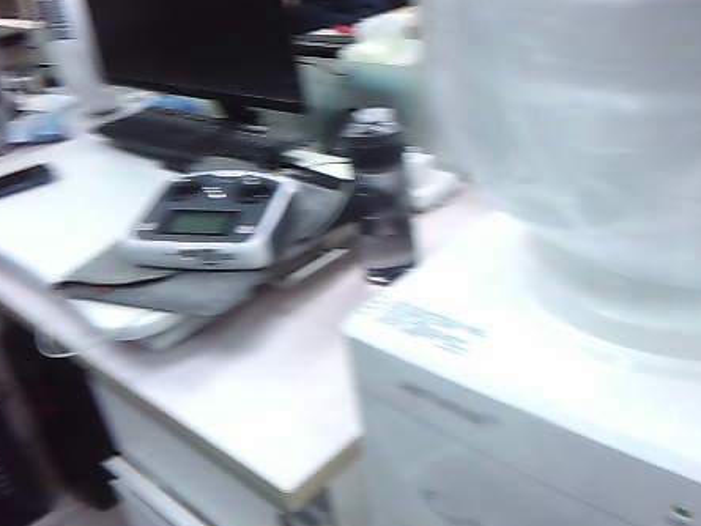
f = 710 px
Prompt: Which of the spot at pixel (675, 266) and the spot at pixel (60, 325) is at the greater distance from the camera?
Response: spot at pixel (60, 325)

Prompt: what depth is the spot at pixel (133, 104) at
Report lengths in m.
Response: 1.553

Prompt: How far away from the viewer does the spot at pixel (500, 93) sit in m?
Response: 0.309

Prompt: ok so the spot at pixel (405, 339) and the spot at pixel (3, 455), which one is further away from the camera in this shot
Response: spot at pixel (3, 455)

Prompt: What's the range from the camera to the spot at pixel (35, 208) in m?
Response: 1.106

